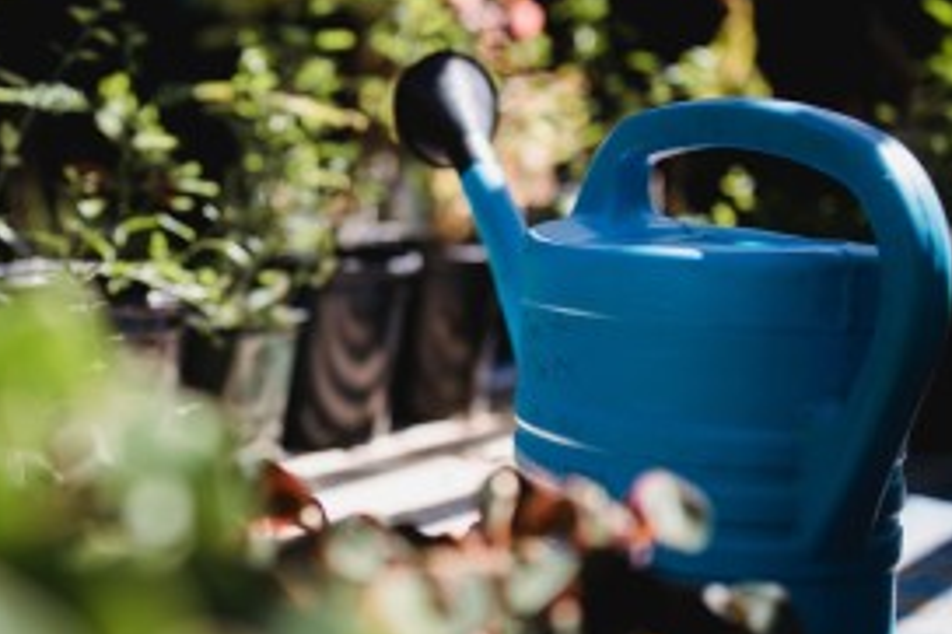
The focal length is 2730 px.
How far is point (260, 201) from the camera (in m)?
2.350
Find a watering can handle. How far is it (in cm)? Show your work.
Position in the image: (894, 239)
Endpoints: (712, 99), (911, 415)
Size in pixels = sqrt((911 - 712)^2 + (415 - 99)^2) = 373 px
Actual size ≈ 17.7 cm
Depth = focal length * actual size / size in pixels = 2730 * 17.7 / 373 = 129.5 cm
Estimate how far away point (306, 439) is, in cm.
228.5
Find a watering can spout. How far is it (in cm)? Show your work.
Position in the image: (467, 148)
Endpoints: (428, 57), (519, 348)
Size in pixels = sqrt((519 - 428)^2 + (348 - 57)^2) = 305 px
Actual size ≈ 17.5 cm
Depth = focal length * actual size / size in pixels = 2730 * 17.5 / 305 = 156.6 cm
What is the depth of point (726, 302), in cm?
133.6
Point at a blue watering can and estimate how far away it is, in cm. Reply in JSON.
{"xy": [726, 355], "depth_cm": 134.1}
